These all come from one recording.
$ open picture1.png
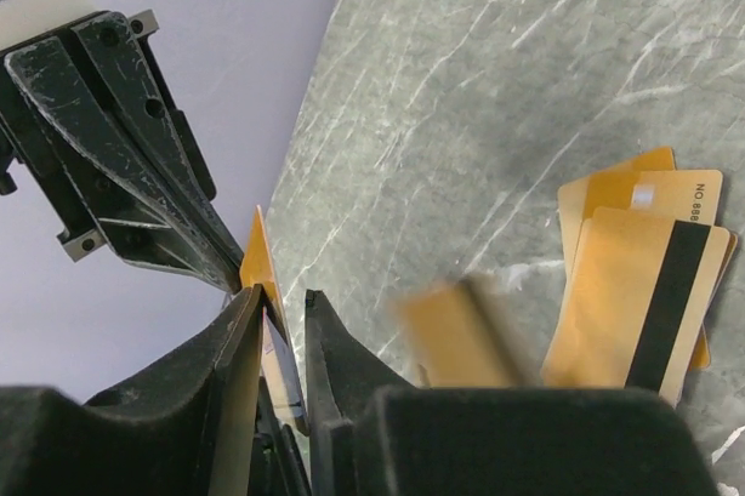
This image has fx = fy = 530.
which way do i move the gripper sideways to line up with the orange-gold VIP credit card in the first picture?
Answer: right
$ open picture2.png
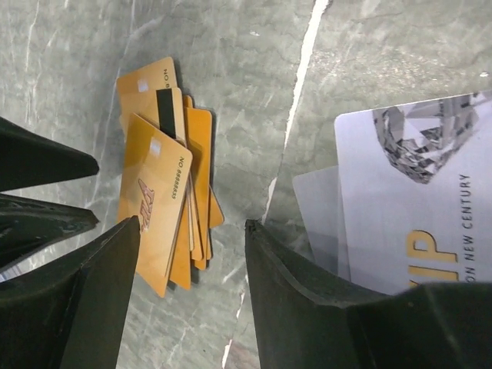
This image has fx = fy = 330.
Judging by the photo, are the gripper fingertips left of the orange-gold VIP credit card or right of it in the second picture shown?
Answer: right
